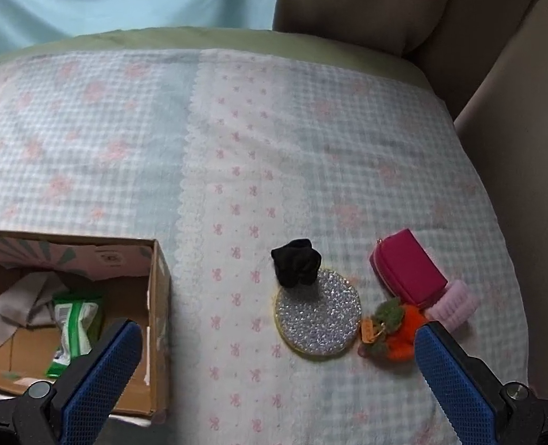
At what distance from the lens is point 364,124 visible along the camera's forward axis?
0.540 meters

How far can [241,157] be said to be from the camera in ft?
1.547

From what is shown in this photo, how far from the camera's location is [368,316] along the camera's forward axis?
1.276 ft

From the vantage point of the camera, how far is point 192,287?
382mm

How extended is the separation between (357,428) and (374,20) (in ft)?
2.562

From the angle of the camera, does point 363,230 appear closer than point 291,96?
Yes

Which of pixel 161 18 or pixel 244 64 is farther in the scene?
pixel 161 18

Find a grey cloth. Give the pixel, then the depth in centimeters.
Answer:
(16, 303), 30.3 centimeters

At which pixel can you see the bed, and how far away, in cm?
(226, 144), 47.8 cm

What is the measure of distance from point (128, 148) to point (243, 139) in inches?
7.11

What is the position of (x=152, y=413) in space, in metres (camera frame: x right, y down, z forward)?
(-0.103, 0.160, 0.225)

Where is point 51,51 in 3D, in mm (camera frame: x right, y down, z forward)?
(-509, -392, 534)

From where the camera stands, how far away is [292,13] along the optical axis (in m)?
0.656

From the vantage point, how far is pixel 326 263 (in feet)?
1.369

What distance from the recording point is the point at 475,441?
0.194ft

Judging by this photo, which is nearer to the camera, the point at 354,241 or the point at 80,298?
the point at 80,298

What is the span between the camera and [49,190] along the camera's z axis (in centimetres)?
40.4

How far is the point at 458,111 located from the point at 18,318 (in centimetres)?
106.1

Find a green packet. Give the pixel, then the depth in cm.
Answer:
(73, 328), 29.3 cm

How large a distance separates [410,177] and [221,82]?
1.197ft
